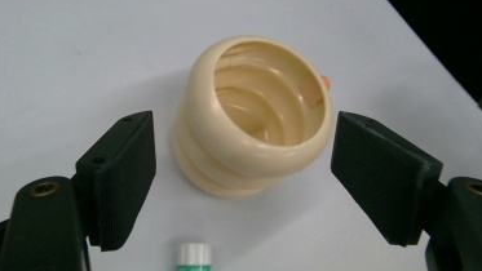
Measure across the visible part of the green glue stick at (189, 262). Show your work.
Physical size ~ 2.3 cm
Opposite edges: (177, 262), (211, 262)
Size in the image = 211 - 177 = 34 px
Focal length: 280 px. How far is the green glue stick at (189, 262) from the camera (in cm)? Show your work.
Distance from the camera = focal length * physical size / size in the image = 280 * 2.3 / 34 = 18.9 cm
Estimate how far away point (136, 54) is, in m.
0.274
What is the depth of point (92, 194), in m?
0.069
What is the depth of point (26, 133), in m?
0.215
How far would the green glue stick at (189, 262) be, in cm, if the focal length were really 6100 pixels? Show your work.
Distance from the camera = focal length * physical size / size in the image = 6100 * 2.3 / 34 = 412.6 cm
